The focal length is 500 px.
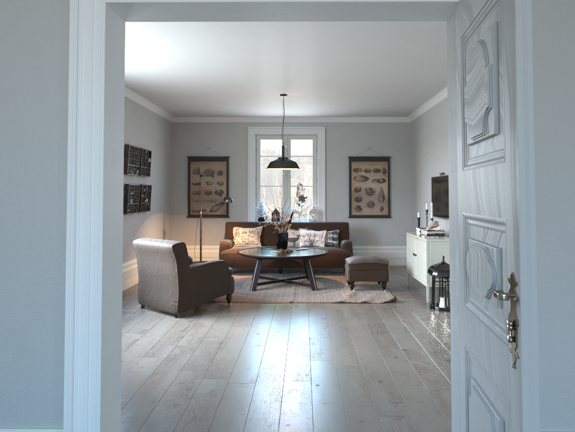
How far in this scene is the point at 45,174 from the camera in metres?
2.03

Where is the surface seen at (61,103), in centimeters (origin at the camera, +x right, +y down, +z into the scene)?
(-92, -44, 202)

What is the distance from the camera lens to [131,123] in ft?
23.3

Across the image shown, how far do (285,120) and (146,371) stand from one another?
623 cm

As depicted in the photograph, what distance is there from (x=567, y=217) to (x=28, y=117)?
220cm

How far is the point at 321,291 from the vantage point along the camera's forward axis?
6.66 m

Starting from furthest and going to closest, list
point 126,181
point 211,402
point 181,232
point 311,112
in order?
1. point 181,232
2. point 311,112
3. point 126,181
4. point 211,402

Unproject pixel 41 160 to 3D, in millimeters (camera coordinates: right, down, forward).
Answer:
(-1001, -212, 2030)

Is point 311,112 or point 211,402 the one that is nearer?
point 211,402

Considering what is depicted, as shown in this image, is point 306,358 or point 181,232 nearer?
point 306,358

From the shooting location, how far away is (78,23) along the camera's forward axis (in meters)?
1.99

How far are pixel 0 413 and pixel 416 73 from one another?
5.22 metres

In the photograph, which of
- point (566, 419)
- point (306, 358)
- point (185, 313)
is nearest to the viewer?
point (566, 419)

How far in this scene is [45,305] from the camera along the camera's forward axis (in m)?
2.04

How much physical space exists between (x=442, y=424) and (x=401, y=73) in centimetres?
412

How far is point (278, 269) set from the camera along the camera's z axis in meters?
8.06

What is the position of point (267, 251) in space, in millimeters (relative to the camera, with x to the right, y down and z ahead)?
(-296, 553, 7184)

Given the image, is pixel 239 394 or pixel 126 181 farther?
pixel 126 181

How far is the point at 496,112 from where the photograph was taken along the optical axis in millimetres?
1493

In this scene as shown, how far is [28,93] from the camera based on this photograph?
2.03 metres

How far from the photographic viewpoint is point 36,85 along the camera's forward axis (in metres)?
2.02

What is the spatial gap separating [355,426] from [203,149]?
7.12 m

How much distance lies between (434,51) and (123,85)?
3614mm
